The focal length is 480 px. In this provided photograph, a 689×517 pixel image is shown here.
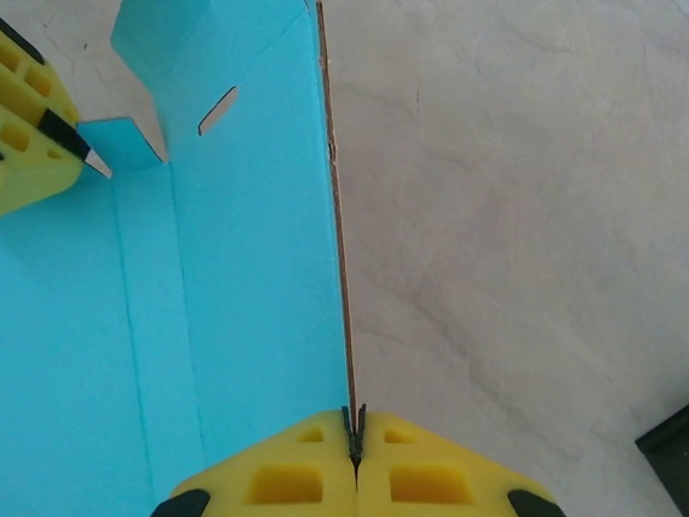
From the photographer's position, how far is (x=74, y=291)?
23.8 cm

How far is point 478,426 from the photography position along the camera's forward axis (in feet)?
1.016

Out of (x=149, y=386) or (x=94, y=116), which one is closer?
(x=149, y=386)

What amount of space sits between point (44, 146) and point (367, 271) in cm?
20.5

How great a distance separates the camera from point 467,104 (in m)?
0.368

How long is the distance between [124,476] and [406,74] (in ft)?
1.070

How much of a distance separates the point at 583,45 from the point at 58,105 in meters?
0.389

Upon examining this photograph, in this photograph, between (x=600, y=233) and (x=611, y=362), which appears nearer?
(x=611, y=362)

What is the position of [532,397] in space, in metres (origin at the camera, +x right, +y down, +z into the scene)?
(0.127, 0.094, 0.317)

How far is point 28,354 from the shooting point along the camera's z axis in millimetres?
231

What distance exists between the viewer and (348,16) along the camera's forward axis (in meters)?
0.379

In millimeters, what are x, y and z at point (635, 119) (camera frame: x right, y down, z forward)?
(234, -112, 376)

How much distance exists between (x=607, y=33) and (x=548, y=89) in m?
0.082

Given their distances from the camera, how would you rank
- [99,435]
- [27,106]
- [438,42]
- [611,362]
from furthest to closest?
[438,42] > [611,362] > [99,435] > [27,106]

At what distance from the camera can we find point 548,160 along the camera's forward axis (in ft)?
1.186

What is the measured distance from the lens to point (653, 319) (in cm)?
33.7

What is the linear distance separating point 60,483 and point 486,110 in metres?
0.361

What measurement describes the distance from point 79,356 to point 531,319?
27.9 centimetres

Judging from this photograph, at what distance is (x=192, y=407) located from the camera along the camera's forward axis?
0.755ft

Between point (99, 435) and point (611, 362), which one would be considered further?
point (611, 362)

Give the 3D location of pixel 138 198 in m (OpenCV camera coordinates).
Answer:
(-0.107, -0.031, 0.248)

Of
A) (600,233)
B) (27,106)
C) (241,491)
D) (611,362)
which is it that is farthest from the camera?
(600,233)

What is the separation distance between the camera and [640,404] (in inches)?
12.64
